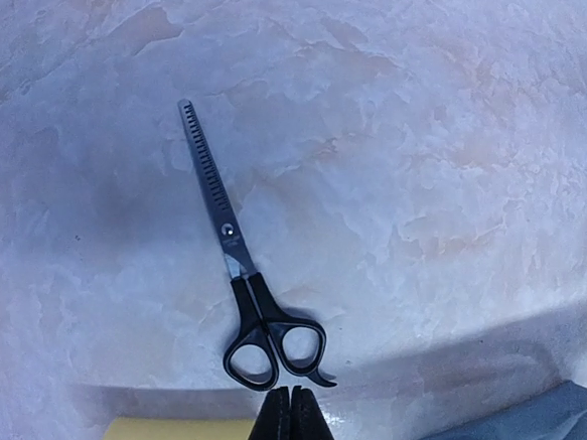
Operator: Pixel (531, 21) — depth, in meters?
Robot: 0.208
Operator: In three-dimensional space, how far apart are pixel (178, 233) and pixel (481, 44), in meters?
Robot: 0.225
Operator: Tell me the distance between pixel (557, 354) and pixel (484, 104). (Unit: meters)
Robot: 0.194
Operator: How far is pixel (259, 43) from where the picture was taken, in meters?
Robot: 0.177
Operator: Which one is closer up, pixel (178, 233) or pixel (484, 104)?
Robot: pixel (178, 233)
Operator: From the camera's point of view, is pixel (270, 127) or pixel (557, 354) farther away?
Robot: pixel (557, 354)
